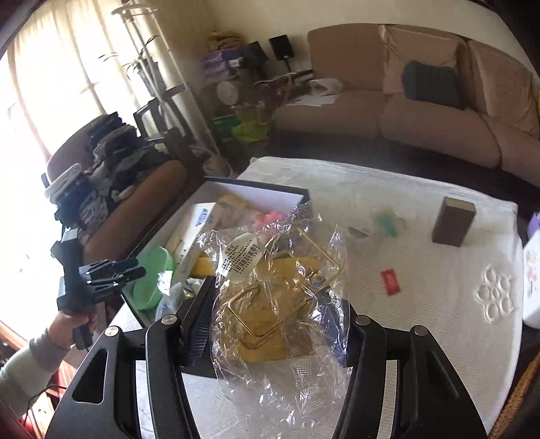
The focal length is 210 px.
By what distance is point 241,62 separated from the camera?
54.30 inches

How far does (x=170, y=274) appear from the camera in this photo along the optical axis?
253 mm

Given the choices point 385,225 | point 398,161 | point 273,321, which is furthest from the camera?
point 398,161

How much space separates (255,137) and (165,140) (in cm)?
67.0

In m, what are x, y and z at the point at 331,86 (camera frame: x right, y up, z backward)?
(0.418, 0.863, -1.055)

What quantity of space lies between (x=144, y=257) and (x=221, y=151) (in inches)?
46.52

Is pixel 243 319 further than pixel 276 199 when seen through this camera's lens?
No

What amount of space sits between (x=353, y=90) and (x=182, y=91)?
113.0 centimetres

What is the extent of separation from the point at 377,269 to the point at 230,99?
1771 millimetres

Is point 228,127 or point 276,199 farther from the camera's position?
point 228,127

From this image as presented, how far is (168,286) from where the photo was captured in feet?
0.815

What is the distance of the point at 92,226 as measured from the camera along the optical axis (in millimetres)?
733

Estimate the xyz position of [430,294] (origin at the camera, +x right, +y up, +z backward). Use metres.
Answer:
(0.278, -0.119, -0.254)

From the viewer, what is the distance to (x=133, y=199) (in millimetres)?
832

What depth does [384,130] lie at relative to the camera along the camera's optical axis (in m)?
0.795

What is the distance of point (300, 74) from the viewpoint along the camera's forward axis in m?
1.162

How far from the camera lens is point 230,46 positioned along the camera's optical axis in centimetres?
132.8

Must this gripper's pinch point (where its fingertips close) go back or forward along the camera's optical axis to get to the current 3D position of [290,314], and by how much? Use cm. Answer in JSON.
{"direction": "back", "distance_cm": 3.4}

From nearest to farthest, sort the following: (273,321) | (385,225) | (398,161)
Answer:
(273,321) → (385,225) → (398,161)

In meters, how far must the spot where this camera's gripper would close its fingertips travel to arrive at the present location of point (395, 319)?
0.265

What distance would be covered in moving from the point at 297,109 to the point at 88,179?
1187 mm

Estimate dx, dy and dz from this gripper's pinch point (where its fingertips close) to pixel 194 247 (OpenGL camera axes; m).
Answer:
(-0.130, -0.006, -0.234)

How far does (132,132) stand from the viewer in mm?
904

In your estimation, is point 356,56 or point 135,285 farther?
point 356,56

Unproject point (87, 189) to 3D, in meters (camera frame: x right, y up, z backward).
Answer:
(-0.875, 0.169, -0.740)

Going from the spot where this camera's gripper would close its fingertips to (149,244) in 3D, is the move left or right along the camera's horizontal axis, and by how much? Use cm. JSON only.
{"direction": "left", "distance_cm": 25.4}

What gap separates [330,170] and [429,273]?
0.363m
